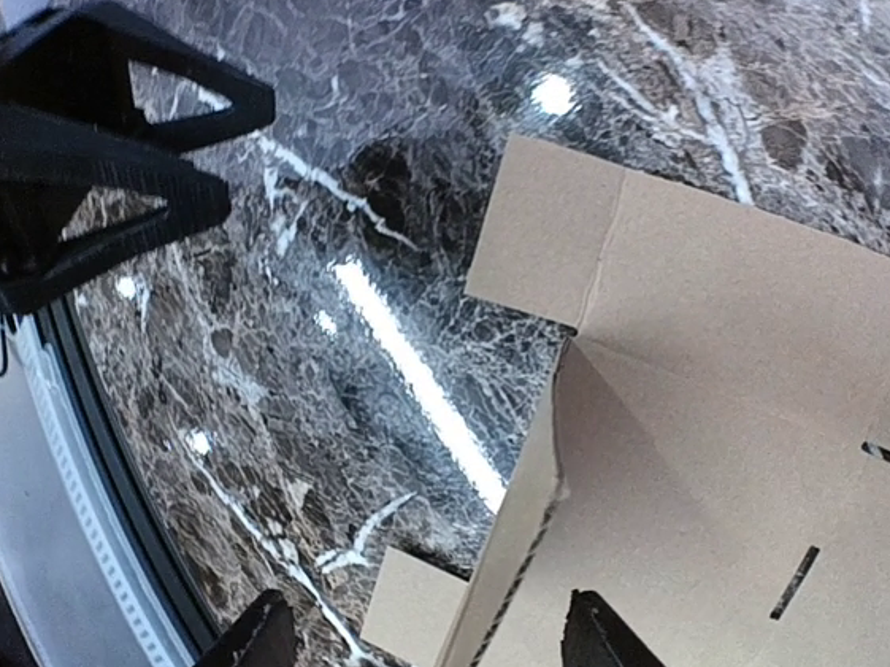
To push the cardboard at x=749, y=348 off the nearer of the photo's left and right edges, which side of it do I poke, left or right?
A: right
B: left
B
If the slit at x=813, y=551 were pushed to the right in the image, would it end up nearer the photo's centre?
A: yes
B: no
B
